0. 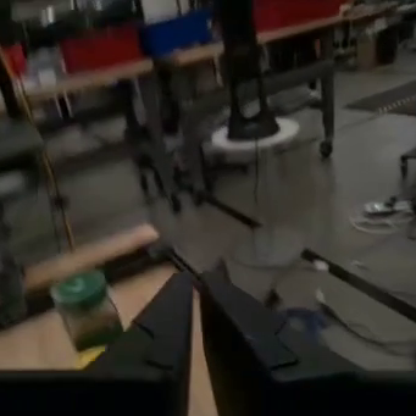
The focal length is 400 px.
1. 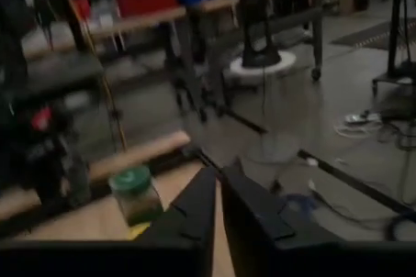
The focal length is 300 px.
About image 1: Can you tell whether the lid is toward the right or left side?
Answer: Left.
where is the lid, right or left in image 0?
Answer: Left.
